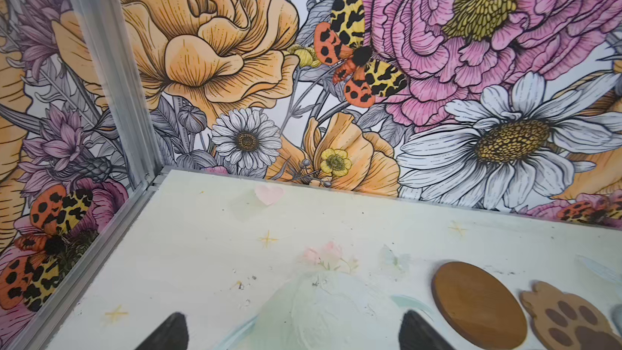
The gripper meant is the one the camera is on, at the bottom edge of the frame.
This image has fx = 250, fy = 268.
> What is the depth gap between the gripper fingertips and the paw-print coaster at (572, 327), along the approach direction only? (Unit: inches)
5.8 in
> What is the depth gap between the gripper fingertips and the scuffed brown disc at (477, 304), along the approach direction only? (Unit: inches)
6.5 in
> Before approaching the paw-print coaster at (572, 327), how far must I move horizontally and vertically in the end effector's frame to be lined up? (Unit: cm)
right by 35.8 cm; down by 21.1 cm
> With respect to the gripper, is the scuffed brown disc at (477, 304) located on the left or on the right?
right
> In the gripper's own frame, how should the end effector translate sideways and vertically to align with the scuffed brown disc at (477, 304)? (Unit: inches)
right by 9.5 in; down by 7.5 in
